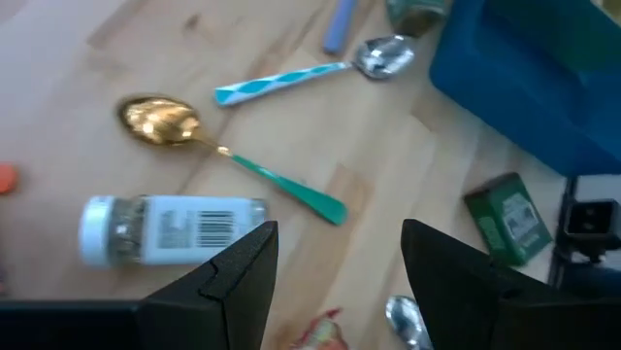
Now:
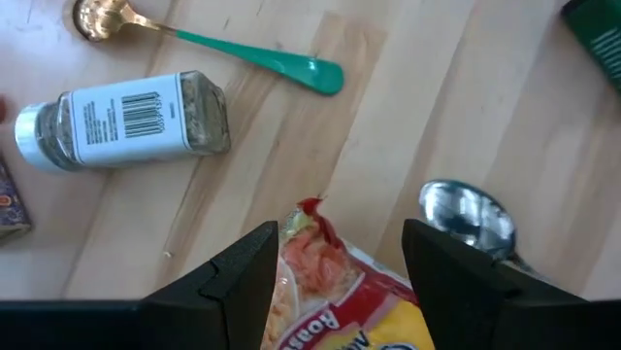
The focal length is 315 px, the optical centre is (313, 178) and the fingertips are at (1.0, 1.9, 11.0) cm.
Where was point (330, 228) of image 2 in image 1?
[340, 332]
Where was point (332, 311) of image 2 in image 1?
out of view
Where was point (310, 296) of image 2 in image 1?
out of view
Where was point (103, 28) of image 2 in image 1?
[156, 132]
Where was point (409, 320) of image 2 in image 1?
out of view
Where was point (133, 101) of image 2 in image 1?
[210, 216]
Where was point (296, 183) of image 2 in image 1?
[305, 292]
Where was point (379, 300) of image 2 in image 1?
out of view
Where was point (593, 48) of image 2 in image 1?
[478, 222]
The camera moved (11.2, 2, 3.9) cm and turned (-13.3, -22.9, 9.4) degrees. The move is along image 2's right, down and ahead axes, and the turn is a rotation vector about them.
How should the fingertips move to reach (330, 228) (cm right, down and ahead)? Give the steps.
Same point in image 1: (340, 332)
Lens distortion: small
With the camera's turn undone = (340, 332) rotated by (13.3, 22.9, -9.4) degrees = (492, 246)
Shift in x = 492 − 330 = 162 px
Pixels from centre = 492 − 313 = 179 px
Depth = (focal length × move right − pixels from centre × move ahead) / shift = (315 × 11.2 − 179 × 3.9) / 162 = (3528 − 698.1) / 162 = 2829.9 / 162 = 17.5 cm
Right of the camera = (x − centre x) × depth / focal length = (330 − 313) × 17.5 / 315 = 0.9 cm
Down from the camera = (y − centre y) × depth / focal length = (228 − 178) × 17.5 / 315 = 2.8 cm
Offset = (right, down, depth) − fingertips = (0.9, 2.8, 17.5) − (1.0, 1.9, 11.0) = (-0.1, 0.9, 6.5) cm
Would the fingertips close on that exact spot? no
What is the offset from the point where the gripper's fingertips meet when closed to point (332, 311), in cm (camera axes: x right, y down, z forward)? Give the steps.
Same point in image 1: out of view, so can't triangulate
Depth by eye ≈ 15.1 cm
Right of the camera = (x − centre x) × depth / focal length = (332 − 313) × 15.1 / 315 = 0.9 cm
Down from the camera = (y − centre y) × depth / focal length = (311 − 178) × 15.1 / 315 = 6.4 cm
Offset = (right, down, depth) − fingertips = (0.9, 6.4, 15.1) − (1.0, 1.9, 11.0) = (-0.1, 4.5, 4.1) cm
Would the fingertips close on that exact spot? no
